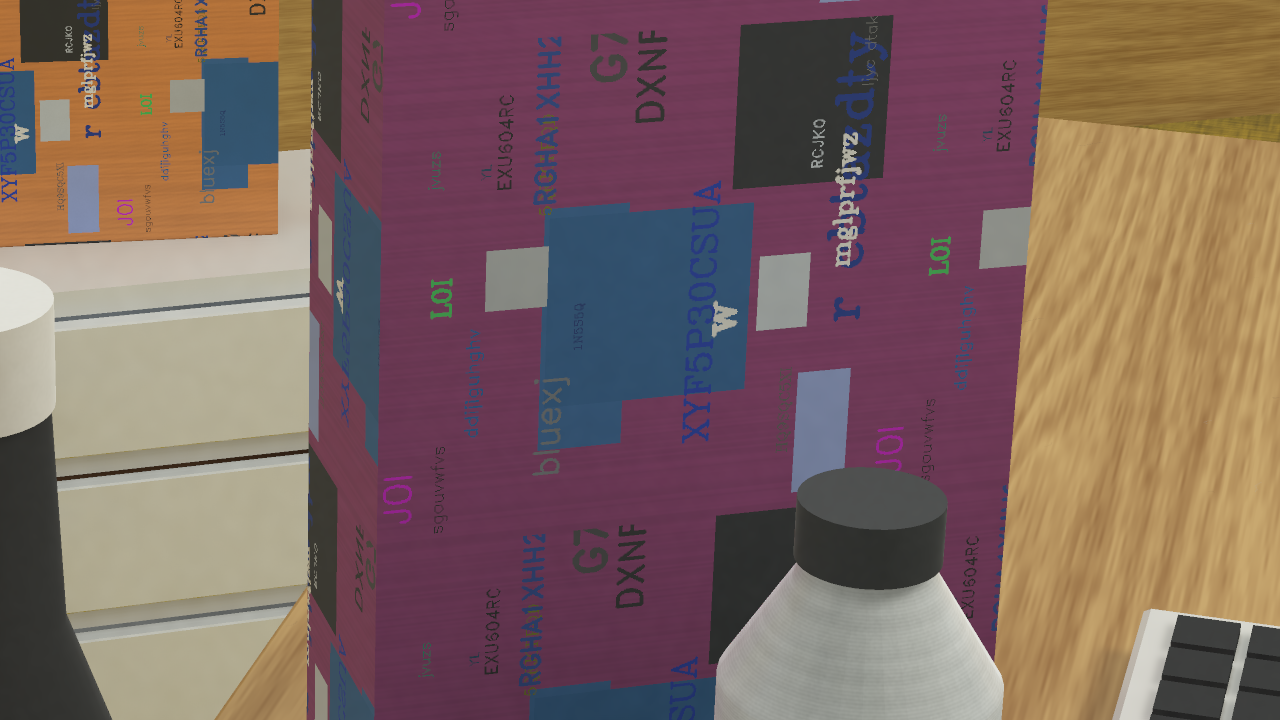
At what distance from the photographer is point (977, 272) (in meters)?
0.872

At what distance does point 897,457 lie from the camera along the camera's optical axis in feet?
2.899

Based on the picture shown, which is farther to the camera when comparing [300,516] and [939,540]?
[300,516]

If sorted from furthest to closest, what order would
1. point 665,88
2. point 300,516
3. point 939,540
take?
point 300,516 > point 665,88 > point 939,540

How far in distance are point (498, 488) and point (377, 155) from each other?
0.269ft

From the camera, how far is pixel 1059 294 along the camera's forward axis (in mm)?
1254

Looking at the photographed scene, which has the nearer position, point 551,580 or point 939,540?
point 939,540

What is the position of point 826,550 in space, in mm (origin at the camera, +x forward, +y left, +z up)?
(775, -37, -37)

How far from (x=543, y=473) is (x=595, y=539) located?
0.070 ft

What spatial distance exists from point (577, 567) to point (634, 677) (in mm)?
32

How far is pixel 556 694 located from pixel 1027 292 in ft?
1.356

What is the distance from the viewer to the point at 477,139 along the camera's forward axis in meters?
0.821

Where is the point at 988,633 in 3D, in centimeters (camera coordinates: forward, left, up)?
(91.0, -8.0, -6.3)

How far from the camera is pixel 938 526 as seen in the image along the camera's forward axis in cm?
77.7

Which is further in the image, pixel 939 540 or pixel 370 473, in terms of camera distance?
pixel 370 473

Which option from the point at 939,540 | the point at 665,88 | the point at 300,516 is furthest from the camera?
the point at 300,516

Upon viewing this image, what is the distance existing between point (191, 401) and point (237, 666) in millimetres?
164

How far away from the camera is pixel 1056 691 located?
998mm

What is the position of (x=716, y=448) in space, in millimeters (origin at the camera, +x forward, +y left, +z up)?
(868, -17, -19)

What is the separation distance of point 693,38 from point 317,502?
5.88 inches

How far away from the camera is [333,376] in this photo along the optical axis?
0.874 meters

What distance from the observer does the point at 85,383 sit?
6.836 feet

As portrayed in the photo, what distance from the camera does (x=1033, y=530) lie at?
3.567ft
